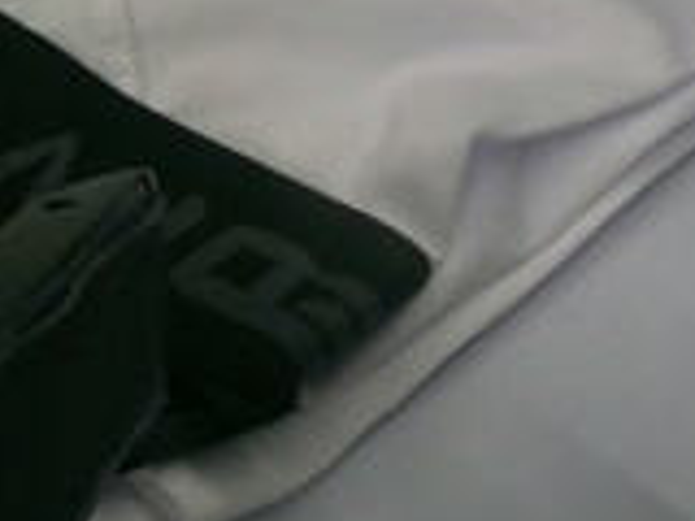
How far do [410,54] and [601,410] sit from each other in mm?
73

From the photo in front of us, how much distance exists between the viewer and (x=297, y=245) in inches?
5.46

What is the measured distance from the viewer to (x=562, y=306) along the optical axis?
139 millimetres

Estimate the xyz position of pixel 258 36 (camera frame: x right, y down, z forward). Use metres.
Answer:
(-0.016, -0.041, 0.172)

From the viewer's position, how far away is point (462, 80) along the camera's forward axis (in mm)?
163

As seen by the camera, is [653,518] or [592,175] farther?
[592,175]

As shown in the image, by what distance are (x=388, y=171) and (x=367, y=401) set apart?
0.131 feet

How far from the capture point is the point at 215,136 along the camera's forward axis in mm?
159

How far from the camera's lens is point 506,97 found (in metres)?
0.161

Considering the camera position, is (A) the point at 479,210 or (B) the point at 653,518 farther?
(A) the point at 479,210

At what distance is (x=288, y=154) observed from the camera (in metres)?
0.156

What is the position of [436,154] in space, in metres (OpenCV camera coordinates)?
(0.015, -0.018, 0.155)

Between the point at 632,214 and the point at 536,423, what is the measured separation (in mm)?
39

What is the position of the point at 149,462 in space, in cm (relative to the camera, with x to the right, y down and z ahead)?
(-2.4, 2.5, 12.7)

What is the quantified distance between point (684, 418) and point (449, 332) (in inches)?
1.36

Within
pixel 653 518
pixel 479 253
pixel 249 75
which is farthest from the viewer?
pixel 249 75

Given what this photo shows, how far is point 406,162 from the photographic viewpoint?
0.505 feet

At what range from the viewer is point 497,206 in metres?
0.149

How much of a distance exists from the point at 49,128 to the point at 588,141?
3.46 inches

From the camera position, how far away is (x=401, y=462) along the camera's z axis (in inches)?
5.02

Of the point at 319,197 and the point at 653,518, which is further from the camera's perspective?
the point at 319,197

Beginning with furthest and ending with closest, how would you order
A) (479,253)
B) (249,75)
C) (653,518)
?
(249,75) > (479,253) > (653,518)
